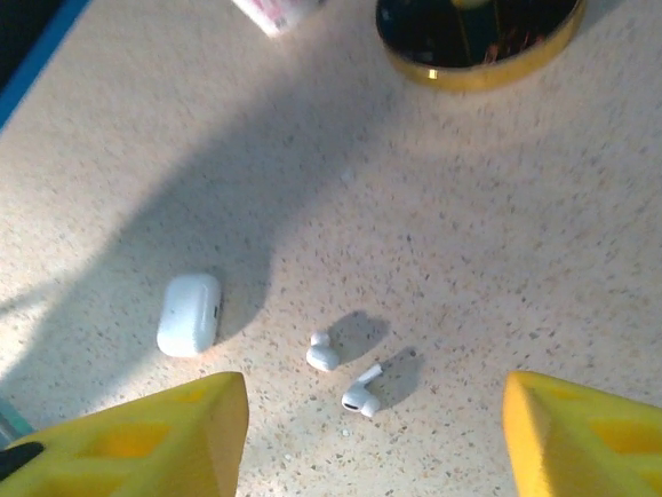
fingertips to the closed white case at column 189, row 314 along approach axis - 0.186m
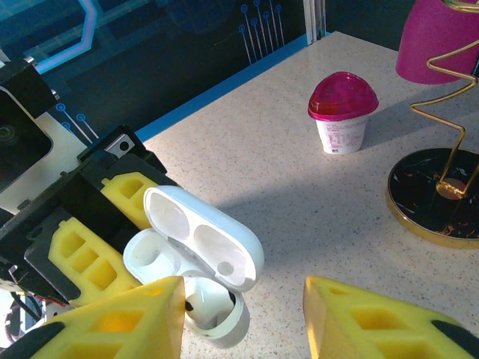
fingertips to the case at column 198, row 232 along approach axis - 0.025m
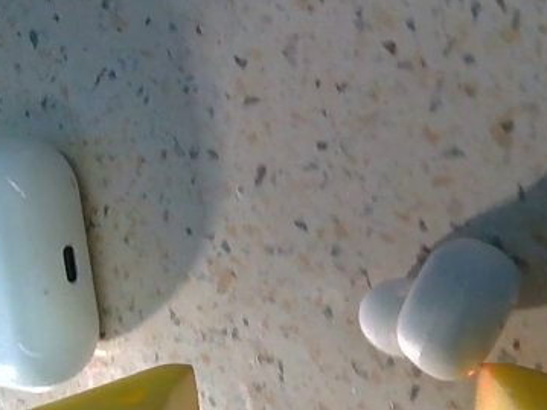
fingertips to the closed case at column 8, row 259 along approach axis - 0.039m
